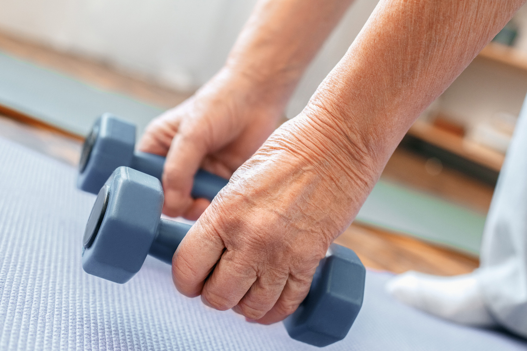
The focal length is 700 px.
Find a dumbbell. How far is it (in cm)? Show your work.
Location: (122, 153)
Edge pixels: (83, 145), (223, 185)
Size in the image = √((223 − 83)² + (185 − 145)²) = 146 px
Physical size ≈ 12.0 cm
Depth = focal length × physical size ÷ size in the image = 700 × 12.0 ÷ 146 = 57.5 cm
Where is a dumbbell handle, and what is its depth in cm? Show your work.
Location: (200, 178)
Edge pixels: (131, 158), (220, 189)
Size in the image = √((220 − 131)² + (189 − 158)²) = 94 px
Physical size ≈ 8.0 cm
Depth = focal length × physical size ÷ size in the image = 700 × 8.0 ÷ 94 = 59.6 cm
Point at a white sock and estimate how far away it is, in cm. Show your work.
Location: (442, 297)
Edge pixels: (388, 282), (495, 323)
Size in the image = √((495 − 388)² + (323 − 282)²) = 115 px
Physical size ≈ 11.5 cm
Depth = focal length × physical size ÷ size in the image = 700 × 11.5 ÷ 115 = 70.0 cm
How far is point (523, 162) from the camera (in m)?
0.66
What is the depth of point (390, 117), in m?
0.46
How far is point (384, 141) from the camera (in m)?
0.47
